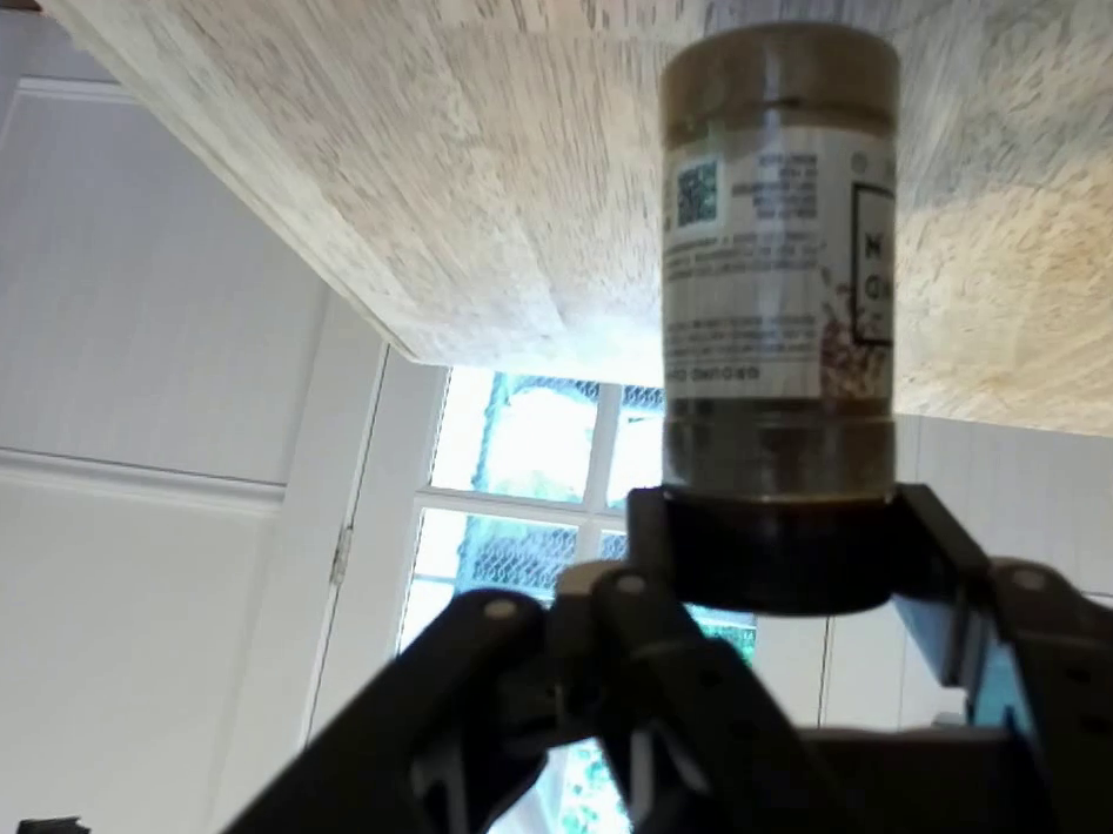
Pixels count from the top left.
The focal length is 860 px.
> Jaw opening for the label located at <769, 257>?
Roughly 4.1 cm.
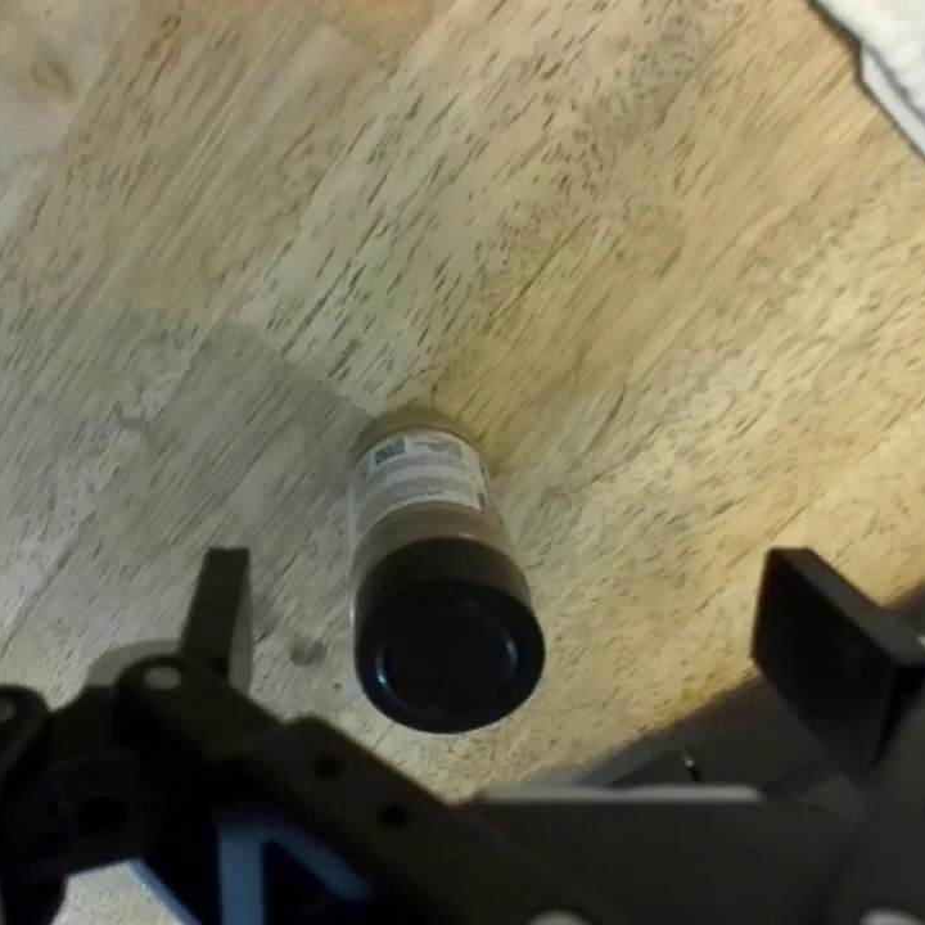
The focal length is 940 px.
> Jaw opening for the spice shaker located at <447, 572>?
Roughly 4.1 cm.
